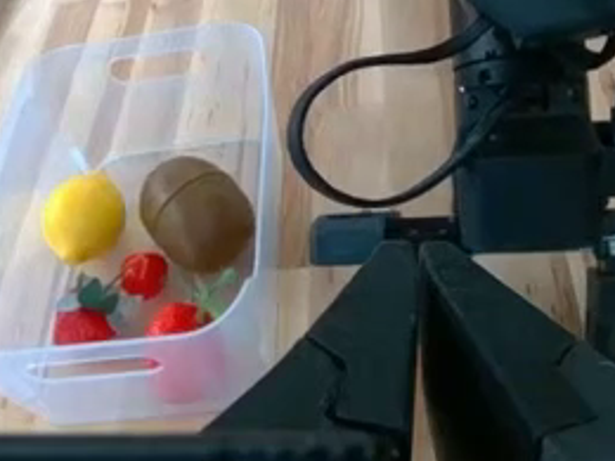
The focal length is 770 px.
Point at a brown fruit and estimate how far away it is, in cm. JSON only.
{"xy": [192, 204], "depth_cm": 39.8}
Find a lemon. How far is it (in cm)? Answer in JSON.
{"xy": [86, 204], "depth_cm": 42.7}
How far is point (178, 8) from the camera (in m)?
0.599
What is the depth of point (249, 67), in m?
0.529
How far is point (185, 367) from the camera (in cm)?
34.0
